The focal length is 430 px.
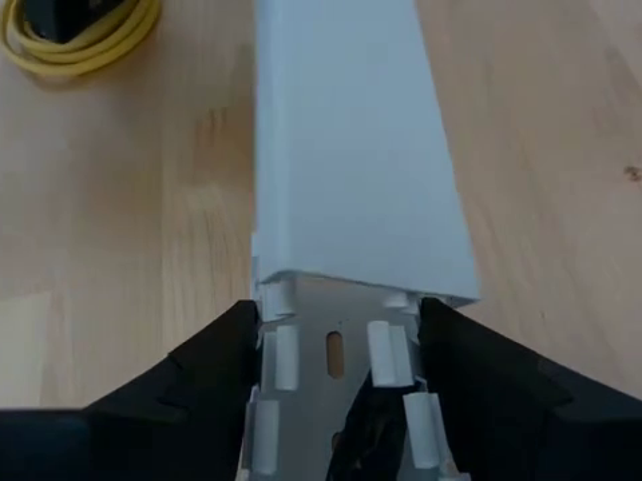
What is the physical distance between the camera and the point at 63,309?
0.445ft

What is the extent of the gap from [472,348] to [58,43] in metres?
0.204

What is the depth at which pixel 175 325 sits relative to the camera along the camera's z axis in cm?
12.8

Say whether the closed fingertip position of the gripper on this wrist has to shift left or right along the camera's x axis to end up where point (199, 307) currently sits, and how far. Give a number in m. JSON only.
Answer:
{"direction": "left", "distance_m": 0.043}

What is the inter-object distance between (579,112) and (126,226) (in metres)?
0.149

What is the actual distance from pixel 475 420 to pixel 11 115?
200 millimetres

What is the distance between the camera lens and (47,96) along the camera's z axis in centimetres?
17.4

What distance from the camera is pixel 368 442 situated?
77 mm

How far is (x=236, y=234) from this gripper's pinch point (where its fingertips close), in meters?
0.049

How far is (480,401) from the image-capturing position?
78 mm

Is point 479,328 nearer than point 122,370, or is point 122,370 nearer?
point 479,328

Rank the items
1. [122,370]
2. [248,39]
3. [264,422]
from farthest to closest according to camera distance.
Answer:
[248,39] → [122,370] → [264,422]

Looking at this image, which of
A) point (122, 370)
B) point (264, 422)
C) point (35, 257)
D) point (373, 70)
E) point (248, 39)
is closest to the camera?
point (264, 422)

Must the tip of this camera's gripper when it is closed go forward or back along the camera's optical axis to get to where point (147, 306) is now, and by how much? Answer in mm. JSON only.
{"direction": "forward", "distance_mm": 22}

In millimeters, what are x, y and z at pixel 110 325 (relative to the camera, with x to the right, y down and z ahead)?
(-65, 26, 131)

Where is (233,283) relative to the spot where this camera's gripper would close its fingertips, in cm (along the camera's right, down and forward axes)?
(-3.3, -0.7, 2.1)

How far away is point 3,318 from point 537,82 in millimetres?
190

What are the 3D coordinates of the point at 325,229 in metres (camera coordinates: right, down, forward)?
(0.001, -0.002, 0.078)

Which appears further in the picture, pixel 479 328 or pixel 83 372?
pixel 83 372

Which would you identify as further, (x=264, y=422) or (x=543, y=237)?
(x=543, y=237)

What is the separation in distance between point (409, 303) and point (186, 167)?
0.332 feet

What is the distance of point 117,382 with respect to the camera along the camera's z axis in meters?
0.124

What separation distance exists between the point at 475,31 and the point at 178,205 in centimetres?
11.8

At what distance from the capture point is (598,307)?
0.113 m

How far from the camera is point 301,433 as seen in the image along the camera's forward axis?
0.251ft

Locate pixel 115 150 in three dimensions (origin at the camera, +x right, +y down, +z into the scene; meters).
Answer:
(-0.076, -0.034, 0.158)

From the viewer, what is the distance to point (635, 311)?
11.1cm
